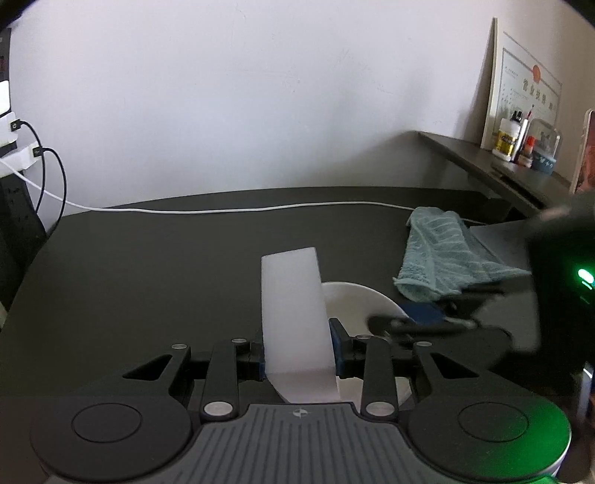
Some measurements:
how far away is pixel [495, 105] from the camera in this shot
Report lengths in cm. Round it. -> 43 cm
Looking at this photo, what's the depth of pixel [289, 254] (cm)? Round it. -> 15 cm
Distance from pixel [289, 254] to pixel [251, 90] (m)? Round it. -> 0.35 m
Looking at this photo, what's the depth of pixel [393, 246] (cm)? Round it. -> 39 cm
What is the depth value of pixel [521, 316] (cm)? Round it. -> 12 cm
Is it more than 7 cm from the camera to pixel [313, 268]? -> yes
